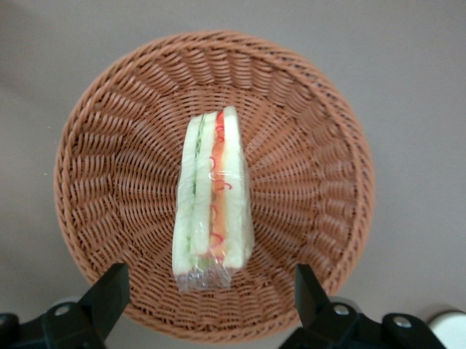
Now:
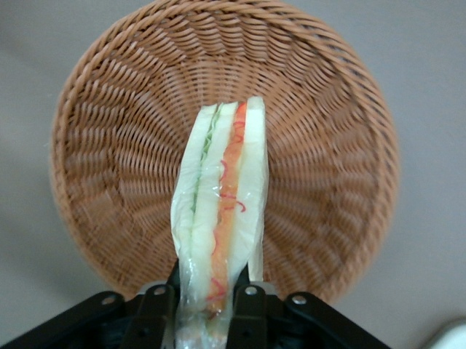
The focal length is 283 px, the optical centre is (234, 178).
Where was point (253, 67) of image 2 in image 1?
[239, 93]
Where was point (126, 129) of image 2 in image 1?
[124, 155]
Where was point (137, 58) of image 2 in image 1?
[135, 90]
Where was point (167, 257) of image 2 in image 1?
[168, 277]
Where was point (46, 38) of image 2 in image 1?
[46, 76]
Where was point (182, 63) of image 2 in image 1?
[175, 93]
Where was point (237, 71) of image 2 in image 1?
[225, 98]
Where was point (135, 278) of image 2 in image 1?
[138, 299]
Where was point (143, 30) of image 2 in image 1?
[140, 67]
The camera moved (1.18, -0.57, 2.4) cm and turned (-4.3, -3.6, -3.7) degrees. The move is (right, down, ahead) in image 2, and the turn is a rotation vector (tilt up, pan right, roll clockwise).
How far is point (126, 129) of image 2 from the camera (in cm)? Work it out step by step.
In image 1: (124, 155)
Lens distortion: small
Without the rotation = (124, 155) rotated by (4.3, 3.6, 3.7) degrees = (145, 128)
Disparity in x = 145 − 126 = 19 px
Pixels from centre = 145 − 234 = -89 px
Depth = (focal length × move right − pixels from centre × move ahead) ÷ disparity = (283 × 1.18 − (-89) × 2.4) ÷ 19 = (333.94 − (-213.6)) ÷ 19 = 547.54 ÷ 19 = 28.8 cm
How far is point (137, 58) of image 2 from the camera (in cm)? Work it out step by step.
In image 1: (135, 90)
Lens distortion: small
Without the rotation = (135, 90) rotated by (4.3, 3.6, 3.7) degrees = (159, 62)
Disparity in x = 159 − 137 = 22 px
Pixels from centre = 159 − 234 = -75 px
Depth = (focal length × move right − pixels from centre × move ahead) ÷ disparity = (283 × 1.18 − (-75) × 2.4) ÷ 22 = (333.94 − (-180)) ÷ 22 = 513.94 ÷ 22 = 23.4 cm
